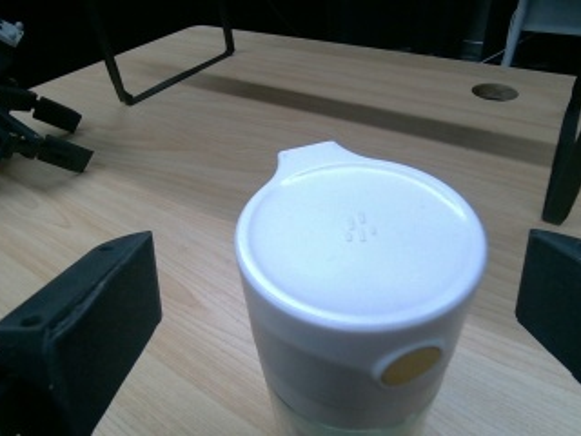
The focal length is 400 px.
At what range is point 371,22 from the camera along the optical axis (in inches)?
80.21

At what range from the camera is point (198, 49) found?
2.013 feet

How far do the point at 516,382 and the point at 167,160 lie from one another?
1.046 feet

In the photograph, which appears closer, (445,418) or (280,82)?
(445,418)

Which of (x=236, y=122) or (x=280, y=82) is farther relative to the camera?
(x=280, y=82)

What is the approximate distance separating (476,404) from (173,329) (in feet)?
0.54

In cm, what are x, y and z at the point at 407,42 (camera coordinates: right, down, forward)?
(69.4, -103.7, 230.8)

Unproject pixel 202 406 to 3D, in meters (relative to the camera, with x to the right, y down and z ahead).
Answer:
(-0.043, 0.092, 0.195)

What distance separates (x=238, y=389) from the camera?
20.0 centimetres

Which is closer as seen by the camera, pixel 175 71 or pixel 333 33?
pixel 175 71

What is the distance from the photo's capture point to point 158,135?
0.41 m

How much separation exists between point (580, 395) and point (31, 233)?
0.36m

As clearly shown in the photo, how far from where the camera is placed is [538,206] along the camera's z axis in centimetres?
28.5

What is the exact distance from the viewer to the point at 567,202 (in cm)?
25.5

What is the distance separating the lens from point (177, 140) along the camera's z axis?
398 millimetres

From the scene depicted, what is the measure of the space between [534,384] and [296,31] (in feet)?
5.92

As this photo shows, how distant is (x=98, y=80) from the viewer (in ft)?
1.78
